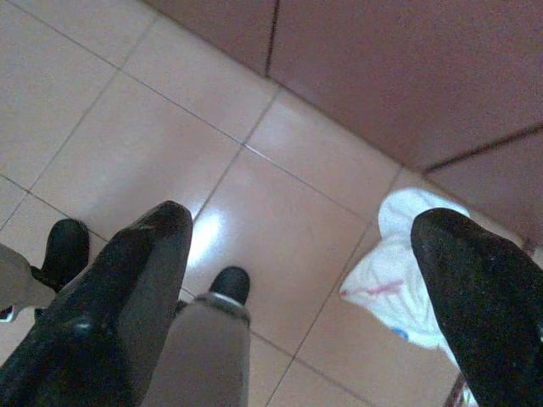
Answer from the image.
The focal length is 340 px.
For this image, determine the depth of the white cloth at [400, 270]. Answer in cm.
Estimated at 65 cm.

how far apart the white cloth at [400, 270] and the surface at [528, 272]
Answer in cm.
It's about 63 cm.

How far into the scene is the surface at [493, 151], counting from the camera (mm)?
Looks like 473 mm.

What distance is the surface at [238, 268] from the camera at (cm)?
Maybe 66 cm.

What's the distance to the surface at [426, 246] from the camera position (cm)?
Depth: 9 cm.

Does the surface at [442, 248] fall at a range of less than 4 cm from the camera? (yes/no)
No.

